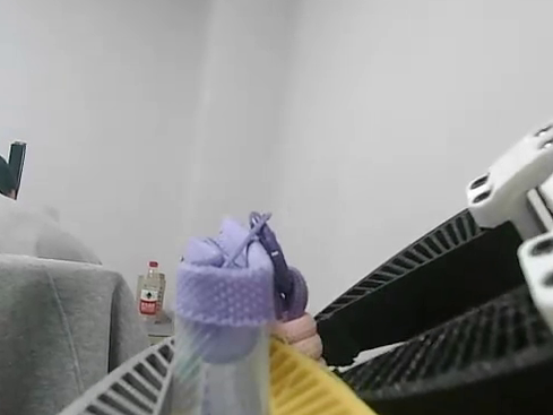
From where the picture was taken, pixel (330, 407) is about 9.4 cm away.
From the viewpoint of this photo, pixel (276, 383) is 10.6 cm away.
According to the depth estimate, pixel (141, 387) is 9.9 cm from the camera.
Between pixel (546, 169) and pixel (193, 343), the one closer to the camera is pixel (193, 343).
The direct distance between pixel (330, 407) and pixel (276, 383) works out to 1.6 cm.
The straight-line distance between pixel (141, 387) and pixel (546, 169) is 11.0 cm.
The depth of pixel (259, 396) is 10.1 cm.
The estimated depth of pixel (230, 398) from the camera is 10.0 cm.
